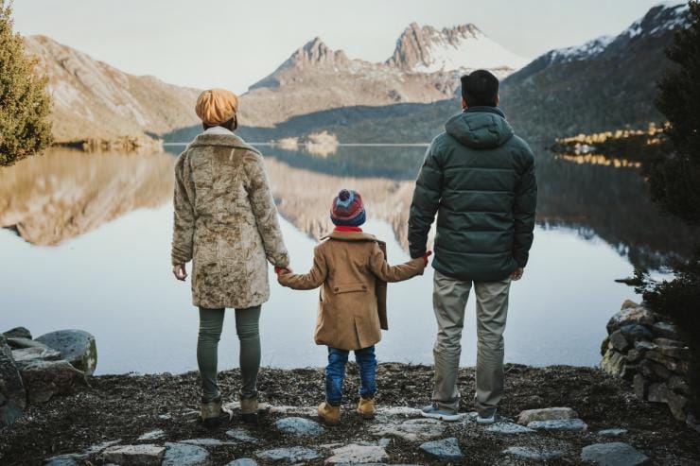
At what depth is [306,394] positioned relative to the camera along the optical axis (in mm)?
6844

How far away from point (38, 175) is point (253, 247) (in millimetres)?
41922

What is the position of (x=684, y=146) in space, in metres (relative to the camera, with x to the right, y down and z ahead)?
(2.80, -0.72, 5.63)

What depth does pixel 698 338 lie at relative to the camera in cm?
469

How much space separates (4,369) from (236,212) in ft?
7.90

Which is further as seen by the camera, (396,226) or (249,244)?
(396,226)

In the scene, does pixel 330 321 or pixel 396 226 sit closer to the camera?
pixel 330 321

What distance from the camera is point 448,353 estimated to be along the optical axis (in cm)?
537

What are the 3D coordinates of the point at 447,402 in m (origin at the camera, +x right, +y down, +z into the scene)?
(0.80, 1.38, 5.48)

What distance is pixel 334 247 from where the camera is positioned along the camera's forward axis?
210 inches

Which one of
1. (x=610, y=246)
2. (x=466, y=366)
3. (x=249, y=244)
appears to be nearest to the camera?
(x=249, y=244)

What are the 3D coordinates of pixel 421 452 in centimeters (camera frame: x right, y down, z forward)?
(47, 143, 439)

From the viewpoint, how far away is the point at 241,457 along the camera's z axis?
432 cm

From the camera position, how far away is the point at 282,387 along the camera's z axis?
7094mm

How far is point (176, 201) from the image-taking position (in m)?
5.14

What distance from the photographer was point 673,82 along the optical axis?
18.9ft

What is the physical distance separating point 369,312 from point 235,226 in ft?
4.15

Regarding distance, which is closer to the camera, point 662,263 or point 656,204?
point 656,204

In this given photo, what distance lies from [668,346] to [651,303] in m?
1.04

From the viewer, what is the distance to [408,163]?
69562 mm

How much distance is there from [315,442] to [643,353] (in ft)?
11.4

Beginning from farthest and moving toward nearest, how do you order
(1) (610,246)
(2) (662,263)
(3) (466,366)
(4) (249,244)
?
(1) (610,246) → (2) (662,263) → (3) (466,366) → (4) (249,244)

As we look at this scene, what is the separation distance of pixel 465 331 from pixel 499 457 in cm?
593
